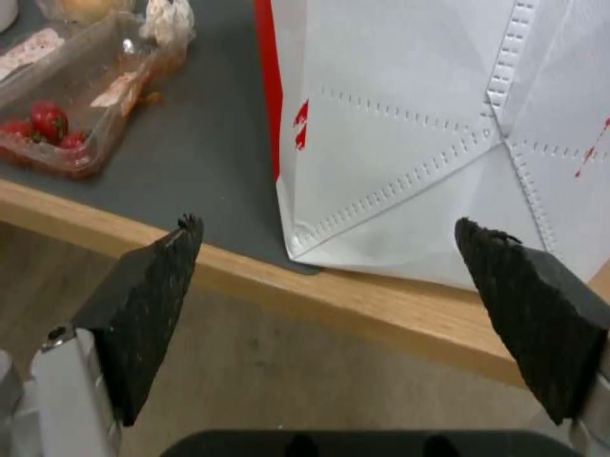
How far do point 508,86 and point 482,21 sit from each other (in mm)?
27

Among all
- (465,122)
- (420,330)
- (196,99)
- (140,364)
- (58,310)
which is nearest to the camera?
(140,364)

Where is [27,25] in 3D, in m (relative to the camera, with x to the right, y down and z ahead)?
(-0.348, -0.193, 0.382)

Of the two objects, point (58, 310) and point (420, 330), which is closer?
point (420, 330)

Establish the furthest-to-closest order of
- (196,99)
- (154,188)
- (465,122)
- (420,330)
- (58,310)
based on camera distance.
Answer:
1. (58,310)
2. (196,99)
3. (154,188)
4. (420,330)
5. (465,122)

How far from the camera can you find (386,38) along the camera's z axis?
0.146m

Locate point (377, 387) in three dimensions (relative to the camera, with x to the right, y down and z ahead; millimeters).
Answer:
(218, 363, 949)

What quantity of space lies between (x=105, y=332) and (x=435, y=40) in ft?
0.500

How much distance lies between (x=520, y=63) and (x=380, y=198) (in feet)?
0.274

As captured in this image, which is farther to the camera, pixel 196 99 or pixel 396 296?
pixel 196 99

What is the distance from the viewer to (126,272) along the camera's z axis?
3.39 inches

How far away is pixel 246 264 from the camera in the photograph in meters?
0.230

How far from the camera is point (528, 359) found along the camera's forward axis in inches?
3.46

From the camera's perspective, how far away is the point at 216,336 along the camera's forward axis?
3.209 ft

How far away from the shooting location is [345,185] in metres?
0.191

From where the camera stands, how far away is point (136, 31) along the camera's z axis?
0.377 m

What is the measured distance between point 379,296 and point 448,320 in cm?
5.0

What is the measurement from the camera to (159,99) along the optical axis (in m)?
0.324

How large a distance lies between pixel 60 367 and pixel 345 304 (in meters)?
0.176

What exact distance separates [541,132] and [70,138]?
31.5cm

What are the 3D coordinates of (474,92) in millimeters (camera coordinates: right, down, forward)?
(81, -50, 148)

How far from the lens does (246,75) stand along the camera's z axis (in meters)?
0.372

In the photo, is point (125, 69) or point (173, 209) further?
point (125, 69)
